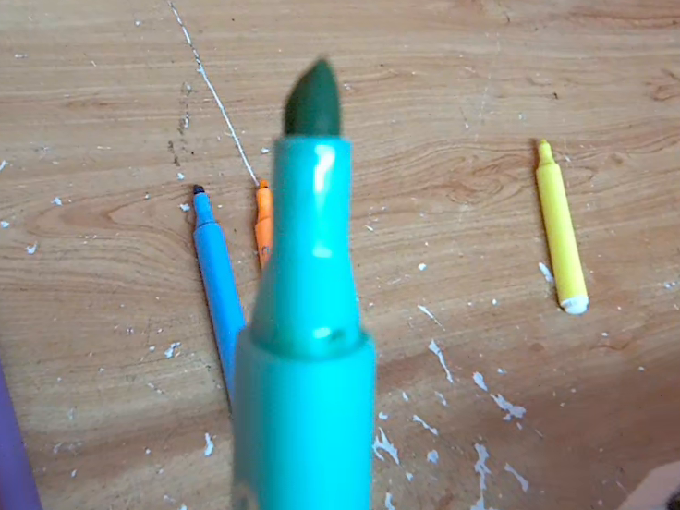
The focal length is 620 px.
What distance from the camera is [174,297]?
30.2 centimetres

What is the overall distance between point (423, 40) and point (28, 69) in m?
0.276

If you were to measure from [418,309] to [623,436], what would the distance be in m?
0.131

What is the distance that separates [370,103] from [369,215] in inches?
3.35

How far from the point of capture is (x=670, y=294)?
434 mm

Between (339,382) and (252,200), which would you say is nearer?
(339,382)

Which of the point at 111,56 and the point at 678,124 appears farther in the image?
the point at 678,124

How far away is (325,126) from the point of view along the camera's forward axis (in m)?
0.061

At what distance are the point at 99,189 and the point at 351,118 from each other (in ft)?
0.547

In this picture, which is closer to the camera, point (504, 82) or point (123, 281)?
point (123, 281)

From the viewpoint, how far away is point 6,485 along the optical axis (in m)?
0.230

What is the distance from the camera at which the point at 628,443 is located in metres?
0.367

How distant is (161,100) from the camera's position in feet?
1.156

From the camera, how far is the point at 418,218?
0.384 metres

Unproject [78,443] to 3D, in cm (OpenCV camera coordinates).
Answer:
(-11.2, 7.4, 25.8)

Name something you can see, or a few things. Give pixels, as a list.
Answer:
- teal pen (305, 423)

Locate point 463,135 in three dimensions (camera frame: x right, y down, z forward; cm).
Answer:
(8.2, -7.7, 43.2)

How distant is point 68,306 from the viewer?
0.920ft
